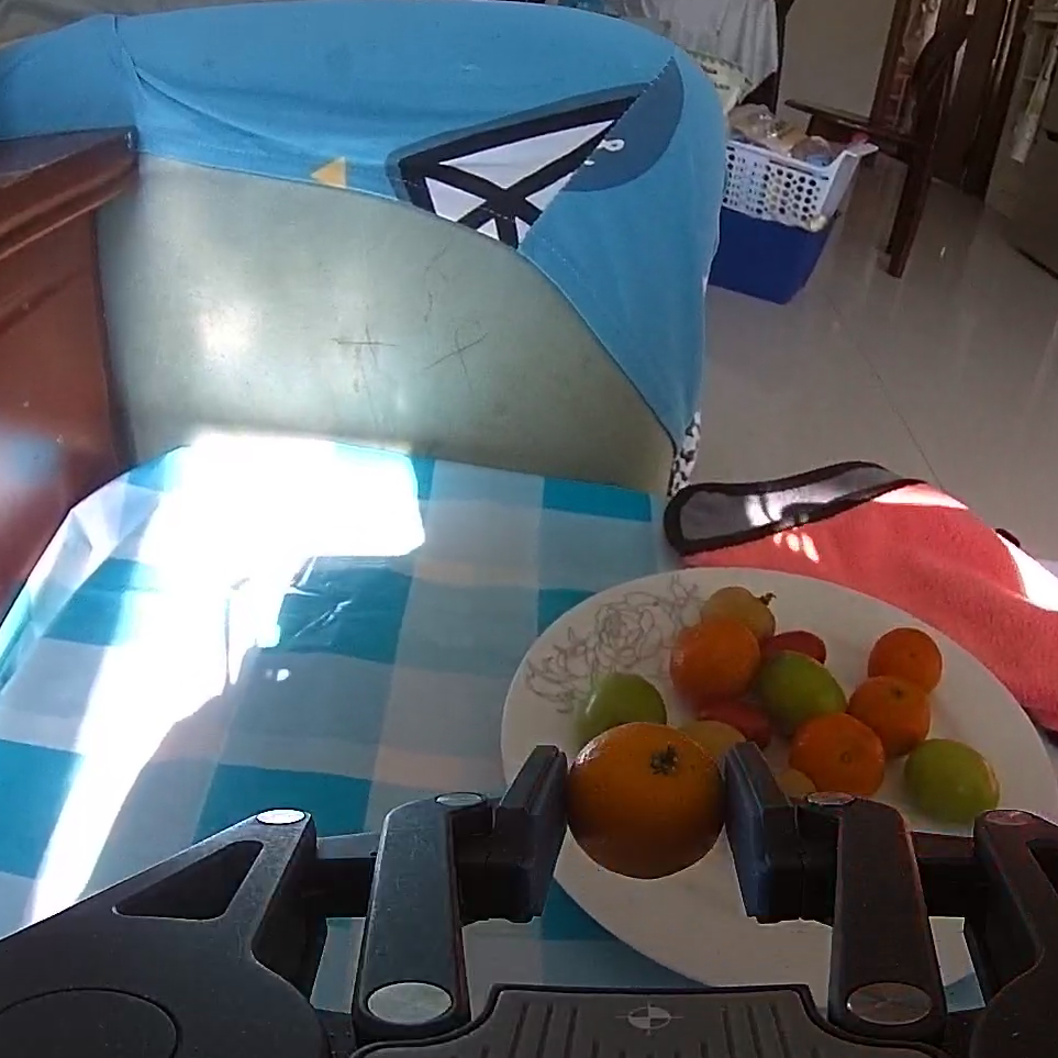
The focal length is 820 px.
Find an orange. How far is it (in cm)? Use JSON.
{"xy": [641, 792], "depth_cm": 12.7}
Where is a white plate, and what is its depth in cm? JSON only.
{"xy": [683, 921], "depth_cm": 22.0}
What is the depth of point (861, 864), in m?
0.085
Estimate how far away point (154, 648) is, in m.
0.283
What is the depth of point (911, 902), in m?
0.076
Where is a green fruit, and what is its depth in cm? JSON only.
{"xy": [800, 688], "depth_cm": 28.3}
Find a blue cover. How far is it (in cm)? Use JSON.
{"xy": [568, 137], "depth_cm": 32.5}
